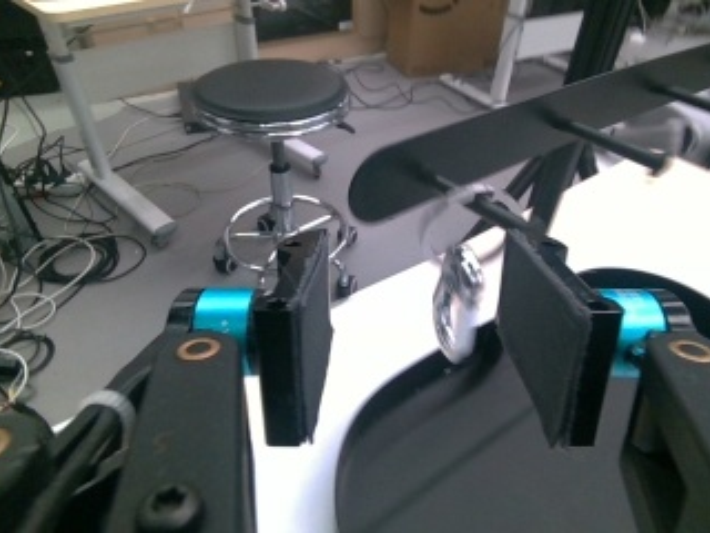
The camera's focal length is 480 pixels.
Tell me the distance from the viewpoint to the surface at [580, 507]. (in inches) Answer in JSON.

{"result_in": 9.7}

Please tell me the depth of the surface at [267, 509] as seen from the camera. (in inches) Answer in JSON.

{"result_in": 9.6}

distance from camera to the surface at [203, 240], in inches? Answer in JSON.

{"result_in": 55.8}

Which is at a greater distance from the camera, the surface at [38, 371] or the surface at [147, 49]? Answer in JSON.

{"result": "surface at [147, 49]"}

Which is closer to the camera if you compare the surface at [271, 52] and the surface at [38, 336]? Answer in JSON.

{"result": "surface at [38, 336]"}

